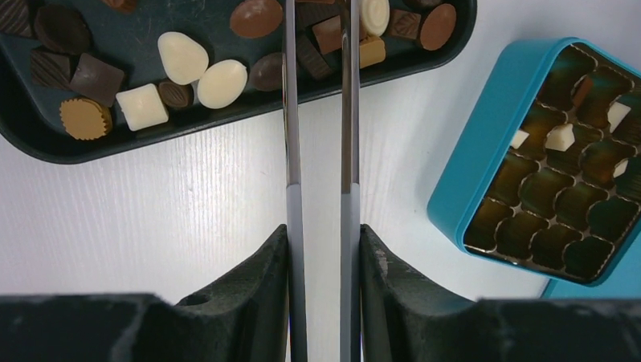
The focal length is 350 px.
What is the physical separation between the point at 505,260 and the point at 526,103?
0.137m

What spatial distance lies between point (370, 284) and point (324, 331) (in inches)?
12.09

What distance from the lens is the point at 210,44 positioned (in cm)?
25.4

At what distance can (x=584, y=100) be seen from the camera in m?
0.290

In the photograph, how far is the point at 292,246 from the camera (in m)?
0.123

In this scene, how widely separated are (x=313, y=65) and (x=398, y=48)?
0.243 ft

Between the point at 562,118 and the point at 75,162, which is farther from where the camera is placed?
the point at 562,118

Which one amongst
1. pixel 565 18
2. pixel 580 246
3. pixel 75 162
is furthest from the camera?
pixel 580 246

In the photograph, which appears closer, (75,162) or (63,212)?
(75,162)

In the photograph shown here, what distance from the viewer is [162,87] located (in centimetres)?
24.6

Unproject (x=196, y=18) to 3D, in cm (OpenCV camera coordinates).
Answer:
(-8.8, -11.5, 24.8)

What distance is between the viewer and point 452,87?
0.975 feet

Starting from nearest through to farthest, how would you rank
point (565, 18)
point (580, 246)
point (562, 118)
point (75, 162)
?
point (75, 162) → point (562, 118) → point (565, 18) → point (580, 246)

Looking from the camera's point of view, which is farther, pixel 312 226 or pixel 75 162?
pixel 312 226

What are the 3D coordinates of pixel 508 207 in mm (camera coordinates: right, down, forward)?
(163, 23, 296)

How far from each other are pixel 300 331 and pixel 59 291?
284 mm

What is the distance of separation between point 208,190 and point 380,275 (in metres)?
0.230

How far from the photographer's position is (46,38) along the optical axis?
0.216 meters

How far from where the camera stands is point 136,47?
24.8cm

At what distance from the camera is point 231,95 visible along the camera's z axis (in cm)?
25.2

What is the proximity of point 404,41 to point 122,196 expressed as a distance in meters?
0.257

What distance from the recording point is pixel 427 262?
0.354 metres

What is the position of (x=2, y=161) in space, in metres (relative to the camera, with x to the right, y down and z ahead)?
(-0.232, -0.014, 0.258)
